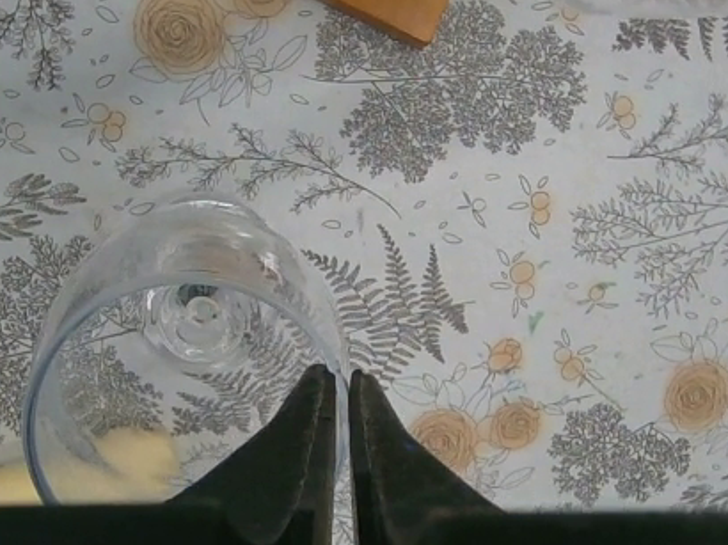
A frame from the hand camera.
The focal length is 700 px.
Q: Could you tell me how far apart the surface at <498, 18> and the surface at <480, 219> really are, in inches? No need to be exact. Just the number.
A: 4
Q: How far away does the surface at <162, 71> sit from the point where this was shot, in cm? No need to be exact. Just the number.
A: 31
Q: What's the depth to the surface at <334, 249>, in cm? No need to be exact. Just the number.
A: 34
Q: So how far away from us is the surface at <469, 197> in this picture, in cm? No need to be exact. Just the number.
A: 34
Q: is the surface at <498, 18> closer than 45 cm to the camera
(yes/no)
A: Yes.
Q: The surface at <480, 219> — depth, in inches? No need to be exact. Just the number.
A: 14
